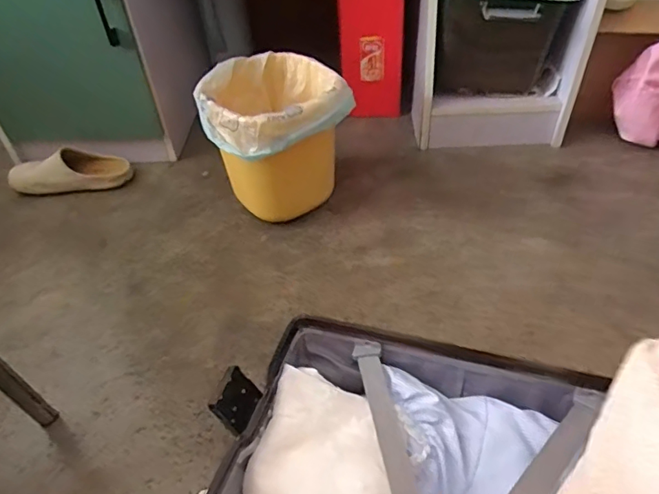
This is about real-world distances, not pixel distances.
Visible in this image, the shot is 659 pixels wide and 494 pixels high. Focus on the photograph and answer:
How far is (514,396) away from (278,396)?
260 mm

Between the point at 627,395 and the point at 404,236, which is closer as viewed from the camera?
the point at 627,395

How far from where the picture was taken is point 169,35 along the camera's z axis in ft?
3.576

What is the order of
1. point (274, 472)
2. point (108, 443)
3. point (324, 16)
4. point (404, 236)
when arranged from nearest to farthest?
point (274, 472)
point (108, 443)
point (404, 236)
point (324, 16)

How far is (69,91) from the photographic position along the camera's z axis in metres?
1.340

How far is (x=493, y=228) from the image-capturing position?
85.5cm

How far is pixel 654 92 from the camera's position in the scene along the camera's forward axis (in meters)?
0.893

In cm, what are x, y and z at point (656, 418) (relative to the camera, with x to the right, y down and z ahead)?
(20.8, 10.9, 31.7)

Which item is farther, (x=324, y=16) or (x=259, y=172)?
(x=324, y=16)

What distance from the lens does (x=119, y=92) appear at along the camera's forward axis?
1.536 meters

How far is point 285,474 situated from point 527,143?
83.4cm

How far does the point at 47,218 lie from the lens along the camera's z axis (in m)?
0.975

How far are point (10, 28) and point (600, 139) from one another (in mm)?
1301

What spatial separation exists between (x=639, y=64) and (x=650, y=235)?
34.7cm

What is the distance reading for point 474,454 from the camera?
50.9 cm

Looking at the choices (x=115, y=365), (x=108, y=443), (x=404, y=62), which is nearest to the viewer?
(x=108, y=443)

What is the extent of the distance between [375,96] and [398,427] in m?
0.797

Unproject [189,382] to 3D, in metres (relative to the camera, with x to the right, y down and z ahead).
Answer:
(-0.192, 0.185, 0.683)

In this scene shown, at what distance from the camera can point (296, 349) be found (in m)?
0.604

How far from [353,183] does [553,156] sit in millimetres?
410

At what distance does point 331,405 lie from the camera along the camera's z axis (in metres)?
0.539

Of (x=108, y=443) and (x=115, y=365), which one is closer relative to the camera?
(x=108, y=443)

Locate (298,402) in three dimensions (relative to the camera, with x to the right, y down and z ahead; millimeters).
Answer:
(-33, 165, 528)
